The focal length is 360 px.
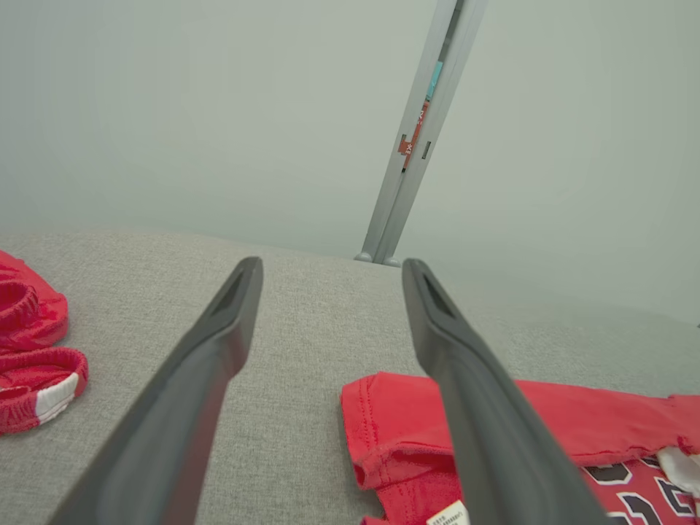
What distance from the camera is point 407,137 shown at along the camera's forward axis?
68.2 cm

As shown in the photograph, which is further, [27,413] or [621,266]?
[621,266]

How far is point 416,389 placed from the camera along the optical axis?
25.5cm

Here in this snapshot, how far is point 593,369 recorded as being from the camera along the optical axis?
0.382 m

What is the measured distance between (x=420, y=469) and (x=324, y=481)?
54mm

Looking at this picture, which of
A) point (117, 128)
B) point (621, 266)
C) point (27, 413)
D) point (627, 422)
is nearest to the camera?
point (27, 413)

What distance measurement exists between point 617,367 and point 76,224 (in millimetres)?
620

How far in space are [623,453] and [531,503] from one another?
27.6 centimetres

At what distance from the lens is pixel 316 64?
0.597 m

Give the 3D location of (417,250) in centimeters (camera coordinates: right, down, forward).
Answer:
(14.7, -2.7, 80.1)

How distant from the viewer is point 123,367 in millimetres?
229

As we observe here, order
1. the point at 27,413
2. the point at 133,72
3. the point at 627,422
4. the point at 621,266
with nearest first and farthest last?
1. the point at 27,413
2. the point at 627,422
3. the point at 133,72
4. the point at 621,266

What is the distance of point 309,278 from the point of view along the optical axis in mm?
392

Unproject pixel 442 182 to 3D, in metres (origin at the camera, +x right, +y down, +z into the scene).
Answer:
(0.185, -0.162, 0.734)

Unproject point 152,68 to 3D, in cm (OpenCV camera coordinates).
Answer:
(-33.4, -33.0, 56.4)

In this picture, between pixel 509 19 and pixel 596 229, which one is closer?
pixel 509 19

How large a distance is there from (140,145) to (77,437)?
0.588 meters

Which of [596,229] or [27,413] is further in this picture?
[596,229]

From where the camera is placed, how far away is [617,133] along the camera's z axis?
728 mm

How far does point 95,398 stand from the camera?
0.677 ft

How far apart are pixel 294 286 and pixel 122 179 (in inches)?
20.01

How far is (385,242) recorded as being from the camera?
0.790 meters
